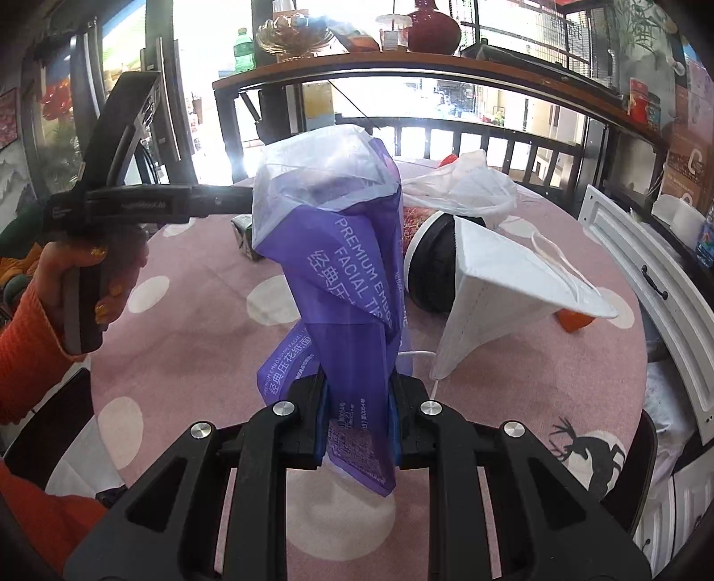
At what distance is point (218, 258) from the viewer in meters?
0.318

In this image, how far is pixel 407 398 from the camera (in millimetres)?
88

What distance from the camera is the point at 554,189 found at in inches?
44.10

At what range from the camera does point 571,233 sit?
0.335 m

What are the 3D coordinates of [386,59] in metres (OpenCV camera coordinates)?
(0.068, -0.558, 0.491)

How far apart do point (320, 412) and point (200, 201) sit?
127 millimetres

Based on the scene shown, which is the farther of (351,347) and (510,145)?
(510,145)

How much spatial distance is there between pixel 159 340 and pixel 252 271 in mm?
128

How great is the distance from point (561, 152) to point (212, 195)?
1534 millimetres

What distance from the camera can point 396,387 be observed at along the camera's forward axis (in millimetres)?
93

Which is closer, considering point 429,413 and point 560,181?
point 429,413

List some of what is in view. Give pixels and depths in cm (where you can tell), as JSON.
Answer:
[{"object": "bench", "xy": [188, 358], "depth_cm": 20.2}, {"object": "purple tissue wrapper", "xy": [344, 286], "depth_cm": 8.1}, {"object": "white face mask", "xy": [504, 286]}]

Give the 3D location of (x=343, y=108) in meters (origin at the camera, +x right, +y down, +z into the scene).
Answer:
(-0.073, -0.874, 1.120)

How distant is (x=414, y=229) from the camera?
0.180 m

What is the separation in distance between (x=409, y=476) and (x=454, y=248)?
0.479 feet

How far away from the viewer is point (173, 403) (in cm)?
16.7

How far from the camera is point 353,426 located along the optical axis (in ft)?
0.321

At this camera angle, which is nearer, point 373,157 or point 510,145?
point 373,157
